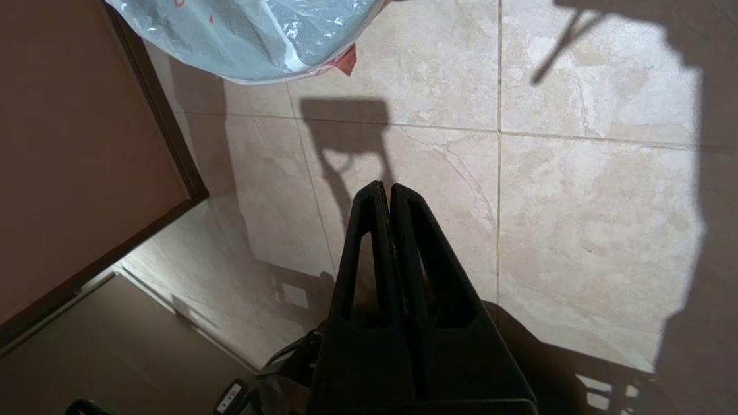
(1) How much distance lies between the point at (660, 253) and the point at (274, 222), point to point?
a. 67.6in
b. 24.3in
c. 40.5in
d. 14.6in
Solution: b. 24.3in
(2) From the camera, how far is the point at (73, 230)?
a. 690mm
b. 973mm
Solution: a. 690mm
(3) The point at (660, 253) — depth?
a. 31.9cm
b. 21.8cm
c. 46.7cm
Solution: c. 46.7cm
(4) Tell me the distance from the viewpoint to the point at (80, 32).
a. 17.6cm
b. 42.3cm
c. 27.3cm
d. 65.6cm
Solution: d. 65.6cm
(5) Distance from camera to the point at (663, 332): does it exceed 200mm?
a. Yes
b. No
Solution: a. Yes
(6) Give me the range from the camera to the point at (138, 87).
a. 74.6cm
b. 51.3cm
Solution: a. 74.6cm
